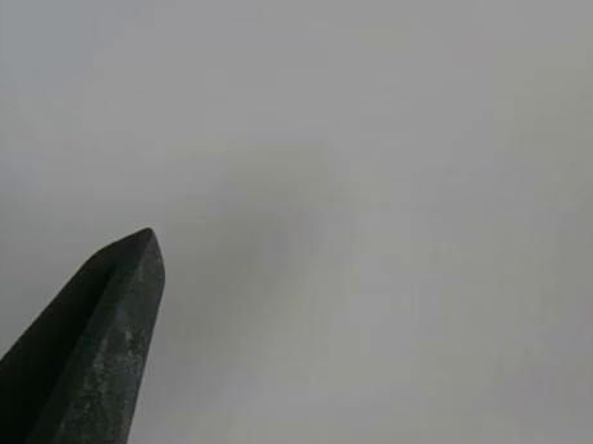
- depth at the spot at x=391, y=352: 26 cm.
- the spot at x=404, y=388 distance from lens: 25 cm.
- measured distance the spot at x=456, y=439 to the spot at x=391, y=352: 3 cm.
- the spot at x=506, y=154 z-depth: 26 cm.
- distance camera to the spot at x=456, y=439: 25 cm.
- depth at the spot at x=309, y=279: 26 cm.
